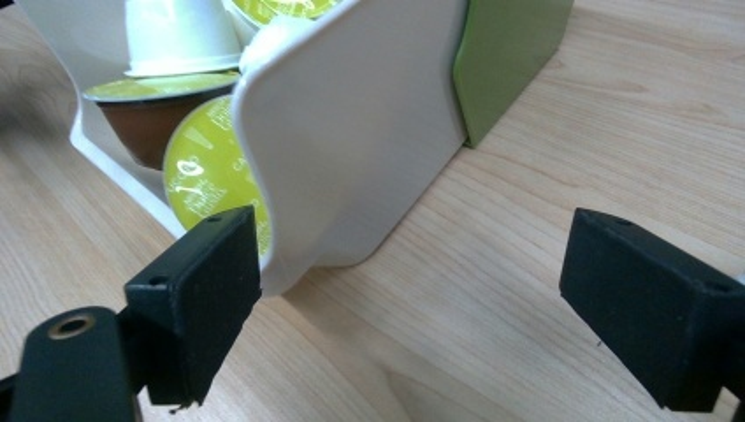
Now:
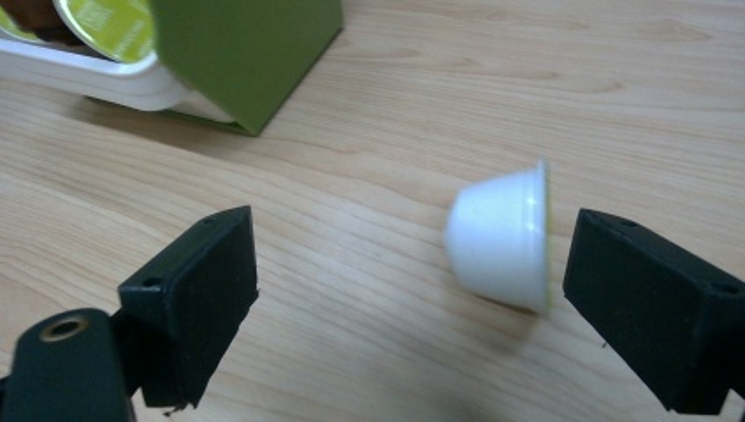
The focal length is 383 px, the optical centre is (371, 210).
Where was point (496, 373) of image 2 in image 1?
out of view
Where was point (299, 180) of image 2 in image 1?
[520, 203]
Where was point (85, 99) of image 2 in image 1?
hidden
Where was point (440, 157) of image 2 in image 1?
[676, 212]
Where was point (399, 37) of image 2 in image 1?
[622, 68]
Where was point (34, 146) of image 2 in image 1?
hidden
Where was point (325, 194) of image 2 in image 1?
[548, 224]
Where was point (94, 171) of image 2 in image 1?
hidden
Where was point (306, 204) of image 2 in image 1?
[528, 230]
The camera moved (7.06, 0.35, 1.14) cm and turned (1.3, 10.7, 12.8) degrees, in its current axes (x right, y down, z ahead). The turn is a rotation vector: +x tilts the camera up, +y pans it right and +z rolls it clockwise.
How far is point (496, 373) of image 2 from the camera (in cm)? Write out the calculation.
Match in image 1: out of view, so can't triangulate
Estimated depth ~ 12.8 cm
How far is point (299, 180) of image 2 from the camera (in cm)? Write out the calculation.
Match in image 1: (520, 203)
Lens distortion: small
With the camera's turn undone = (520, 203) rotated by (-1.3, -10.7, -12.8) degrees = (439, 188)
Parallax in x = 439 - 299 = 140 px
Pixels from centre = 439 - 371 = 68 px
Depth = (focal length * move right - pixels from centre * move ahead) / parallax = (383 * 7.06 - 68 * 1.14) / 140 = (2703.98 - 77.52) / 140 = 2626.46 / 140 = 18.8 cm
